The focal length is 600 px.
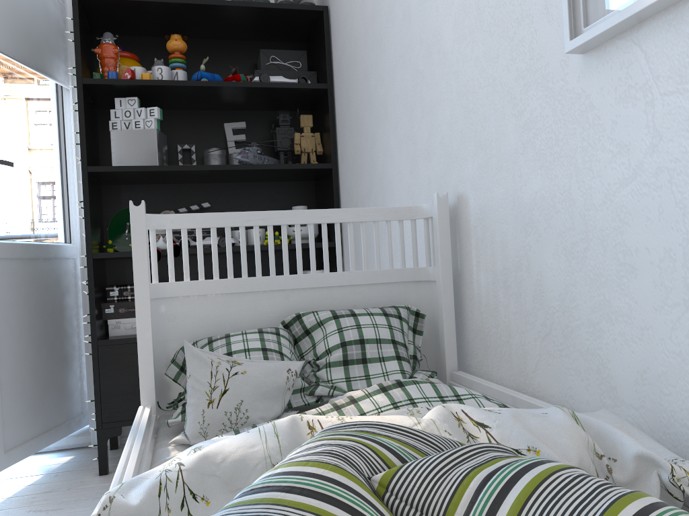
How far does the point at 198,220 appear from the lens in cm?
128

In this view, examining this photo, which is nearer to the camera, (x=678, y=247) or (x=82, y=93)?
(x=678, y=247)

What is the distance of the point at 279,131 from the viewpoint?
2.43 meters

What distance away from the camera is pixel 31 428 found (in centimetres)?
214

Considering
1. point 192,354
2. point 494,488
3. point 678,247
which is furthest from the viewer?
point 192,354

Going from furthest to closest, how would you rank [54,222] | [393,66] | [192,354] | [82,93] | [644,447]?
[54,222], [82,93], [393,66], [192,354], [644,447]

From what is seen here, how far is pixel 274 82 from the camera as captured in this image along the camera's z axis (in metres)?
2.28

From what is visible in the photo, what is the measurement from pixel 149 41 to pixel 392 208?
1.59 m

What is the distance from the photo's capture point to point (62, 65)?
244cm

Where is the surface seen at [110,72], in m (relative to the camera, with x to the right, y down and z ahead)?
(-0.83, -0.67, 2.10)

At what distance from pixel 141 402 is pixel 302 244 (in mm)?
1186

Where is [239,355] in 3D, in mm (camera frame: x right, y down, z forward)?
(-199, 175, 1128)

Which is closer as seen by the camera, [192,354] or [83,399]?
[192,354]

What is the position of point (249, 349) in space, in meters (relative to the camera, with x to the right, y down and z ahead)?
(-0.18, 0.17, 1.14)

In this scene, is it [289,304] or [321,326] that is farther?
[289,304]

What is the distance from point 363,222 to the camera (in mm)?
1379

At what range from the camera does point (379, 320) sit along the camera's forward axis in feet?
4.08

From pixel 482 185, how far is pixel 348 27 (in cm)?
112

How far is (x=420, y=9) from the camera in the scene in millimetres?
1455

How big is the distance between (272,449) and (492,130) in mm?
796

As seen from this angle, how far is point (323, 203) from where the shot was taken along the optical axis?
8.06 ft

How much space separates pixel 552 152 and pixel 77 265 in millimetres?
2107

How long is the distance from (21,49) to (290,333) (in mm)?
1678
